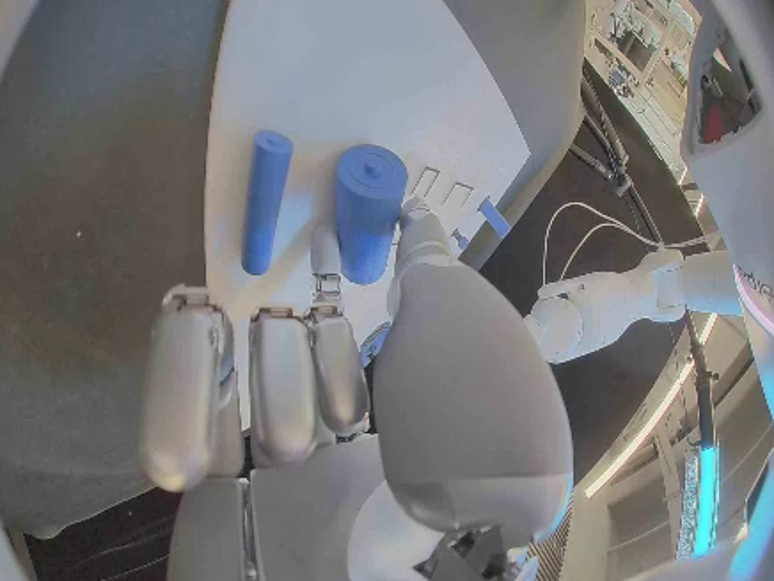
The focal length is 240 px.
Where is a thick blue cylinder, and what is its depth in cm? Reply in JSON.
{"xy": [270, 164], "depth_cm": 7.0}
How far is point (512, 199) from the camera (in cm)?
40.5
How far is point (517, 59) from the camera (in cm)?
12.8
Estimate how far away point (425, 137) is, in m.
0.130
